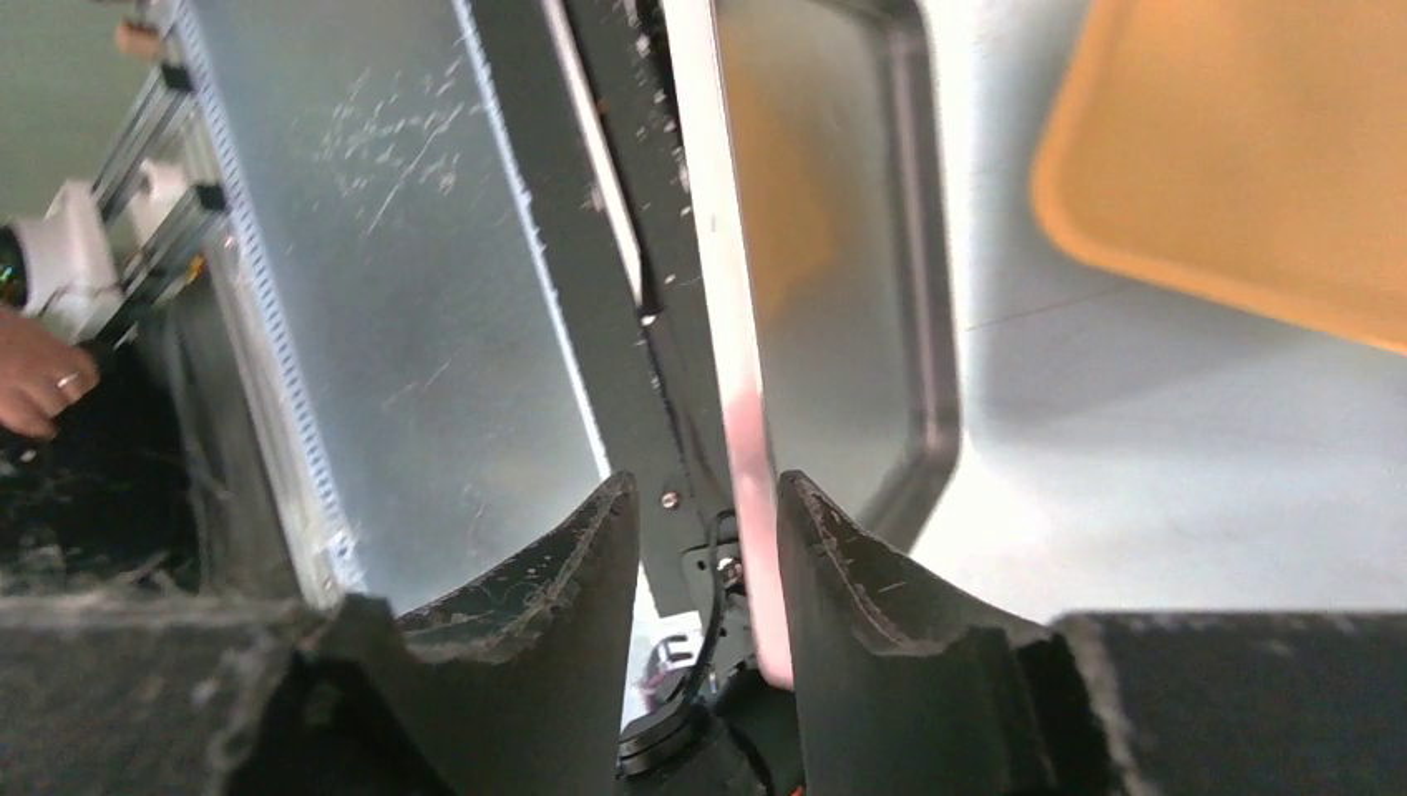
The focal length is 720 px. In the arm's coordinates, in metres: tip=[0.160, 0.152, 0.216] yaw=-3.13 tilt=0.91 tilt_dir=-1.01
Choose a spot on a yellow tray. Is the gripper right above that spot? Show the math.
Yellow tray: at (1218, 181)
Where the gripper would land: (974, 381)
Error right in the picture ≈ 0.086 m
Error up in the picture ≈ 0.079 m
Picture right, in the arm's axes = (cos(yaw), sin(yaw)) = (cos(-3.13), sin(-3.13)) = (-1.000, -0.012)
Picture up, in the arm's axes = (-sin(yaw), cos(yaw)) = (0.012, -1.000)
Move = error right · picture right + error up · picture up = 0.086 · (-1.000, -0.012) + 0.079 · (0.012, -1.000) = (-0.085, -0.080) m
Target = tip + move = (0.160, 0.152) + (-0.085, -0.080) = (0.075, 0.072) m
Length of the move = √((-0.085)² + (-0.080)²) = 0.117 m
Lined up (within 0.02 m)? 0.117 ≥ 0.02, so no
